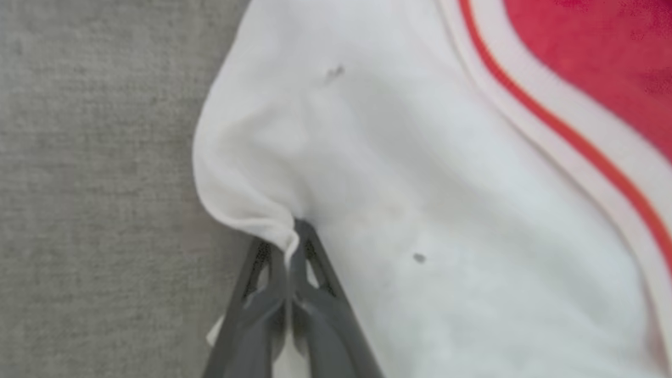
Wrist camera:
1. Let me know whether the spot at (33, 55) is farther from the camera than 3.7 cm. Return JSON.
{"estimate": true}
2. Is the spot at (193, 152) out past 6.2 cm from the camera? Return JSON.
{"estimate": true}
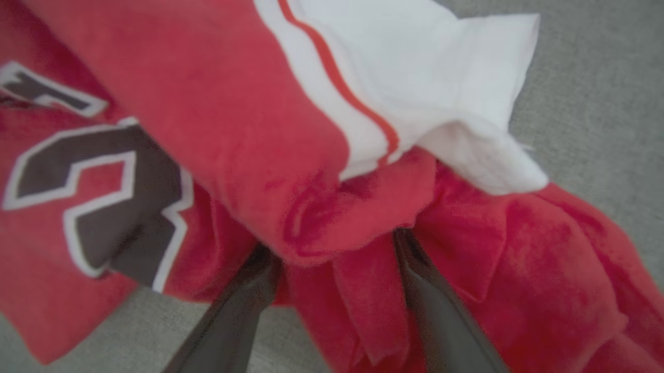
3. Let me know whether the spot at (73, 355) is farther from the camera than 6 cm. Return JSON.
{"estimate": true}
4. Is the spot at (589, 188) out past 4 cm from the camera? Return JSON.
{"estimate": true}
